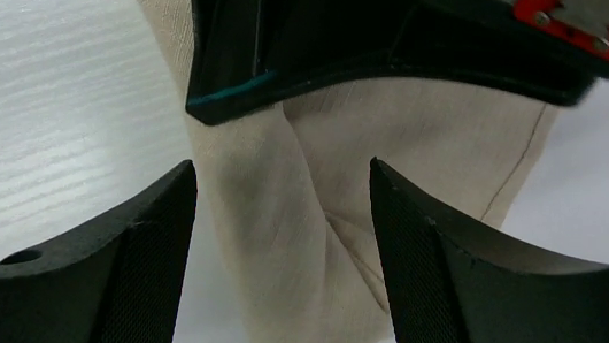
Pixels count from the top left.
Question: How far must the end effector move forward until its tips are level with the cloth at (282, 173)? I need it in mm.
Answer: 14mm

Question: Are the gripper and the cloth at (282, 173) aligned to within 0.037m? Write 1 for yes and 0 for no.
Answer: 1

